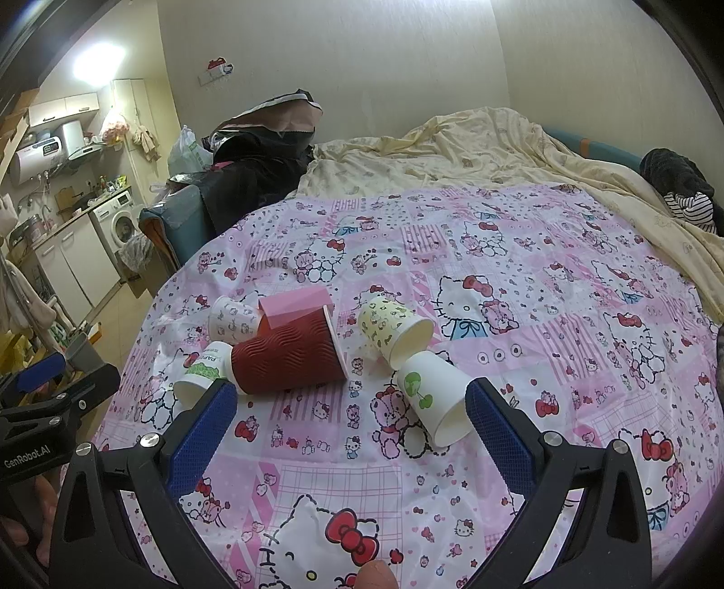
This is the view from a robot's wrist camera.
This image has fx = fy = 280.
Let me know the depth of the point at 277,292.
That's 475 millimeters.

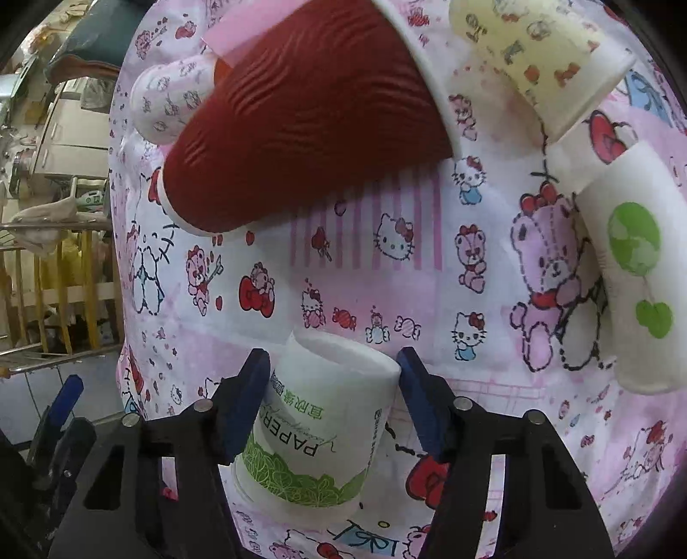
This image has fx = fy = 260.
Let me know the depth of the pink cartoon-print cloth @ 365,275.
That's 128 millimeters.

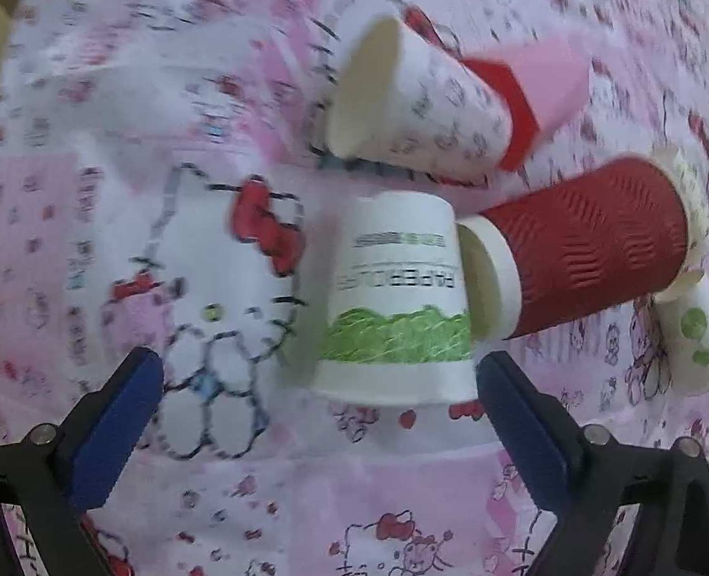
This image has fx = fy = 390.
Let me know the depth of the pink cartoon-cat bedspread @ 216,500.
That's 160 millimeters.

